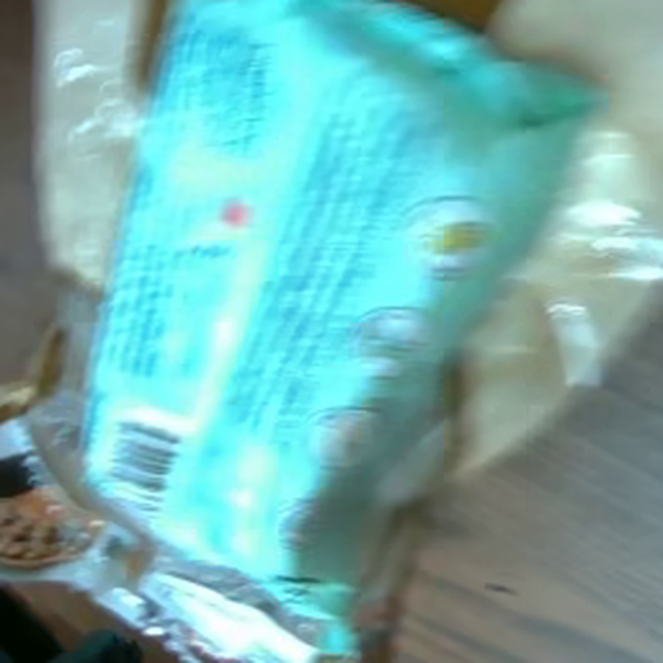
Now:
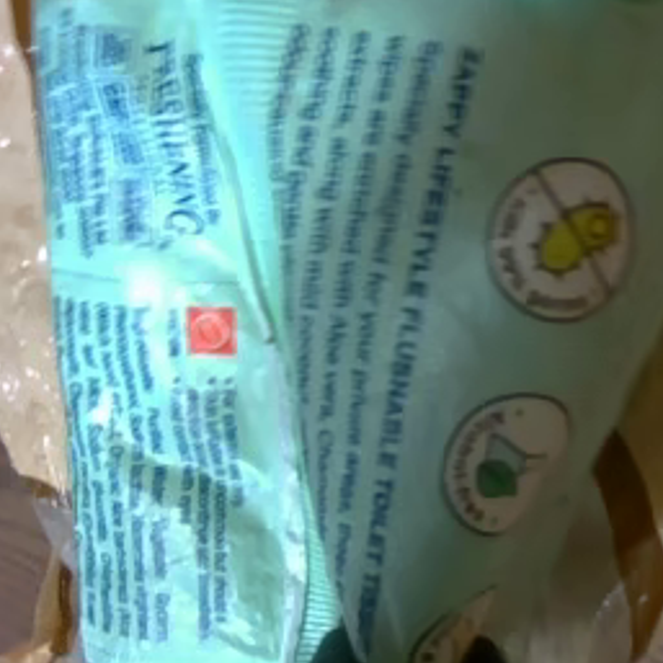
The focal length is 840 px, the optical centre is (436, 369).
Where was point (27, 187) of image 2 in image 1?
[116, 71]
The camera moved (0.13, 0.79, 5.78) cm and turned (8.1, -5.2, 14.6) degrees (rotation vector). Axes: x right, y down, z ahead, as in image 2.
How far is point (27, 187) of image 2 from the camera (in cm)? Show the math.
In image 1: (116, 71)
Lens distortion: small
Without the rotation = (116, 71) rotated by (-8.1, 5.2, -14.6) degrees = (163, 279)
Parallax in x = 163 − 27 = 136 px
Pixels from centre = 163 − 436 = -273 px
Depth = (focal length × move right − pixels from centre × move ahead) / parallax = (840 × 0.13 − (-273) × 5.78) / 136 = (109.2 − (-1577.94)) / 136 = 1687.14 / 136 = 12.4 cm
